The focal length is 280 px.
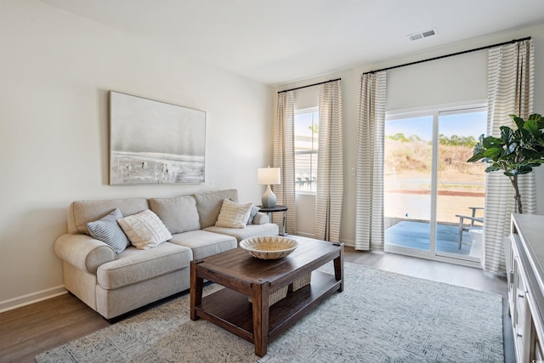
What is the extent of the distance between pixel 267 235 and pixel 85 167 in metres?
2.16

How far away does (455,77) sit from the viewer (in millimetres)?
3502

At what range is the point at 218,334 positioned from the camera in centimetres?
201

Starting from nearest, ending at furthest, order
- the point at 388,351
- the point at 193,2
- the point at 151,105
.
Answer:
the point at 388,351
the point at 193,2
the point at 151,105

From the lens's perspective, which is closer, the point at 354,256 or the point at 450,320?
the point at 450,320

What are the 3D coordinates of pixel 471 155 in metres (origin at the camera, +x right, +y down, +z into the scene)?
(2.49, -0.33, 3.49)

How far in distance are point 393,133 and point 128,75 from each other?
3570 millimetres

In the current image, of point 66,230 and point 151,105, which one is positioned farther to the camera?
point 151,105

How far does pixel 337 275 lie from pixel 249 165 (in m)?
2.66

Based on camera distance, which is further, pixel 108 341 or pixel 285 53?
pixel 285 53

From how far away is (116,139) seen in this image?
308cm

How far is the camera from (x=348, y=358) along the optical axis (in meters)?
1.77

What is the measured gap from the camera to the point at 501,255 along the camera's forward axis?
10.4 ft

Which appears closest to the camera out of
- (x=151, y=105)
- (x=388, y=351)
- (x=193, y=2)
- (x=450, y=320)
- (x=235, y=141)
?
(x=388, y=351)

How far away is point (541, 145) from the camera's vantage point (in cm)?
257

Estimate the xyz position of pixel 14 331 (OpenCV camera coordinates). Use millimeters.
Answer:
(-1903, 1110, 2066)

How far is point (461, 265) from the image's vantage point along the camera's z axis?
353 cm

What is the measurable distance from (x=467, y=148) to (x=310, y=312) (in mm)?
2870

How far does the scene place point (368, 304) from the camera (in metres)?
2.47

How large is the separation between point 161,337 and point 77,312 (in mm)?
946

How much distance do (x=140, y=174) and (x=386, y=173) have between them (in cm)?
335

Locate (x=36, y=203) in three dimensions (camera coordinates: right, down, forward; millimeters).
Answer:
(-2165, 203, 2570)

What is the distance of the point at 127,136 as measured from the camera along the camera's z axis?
3174 mm
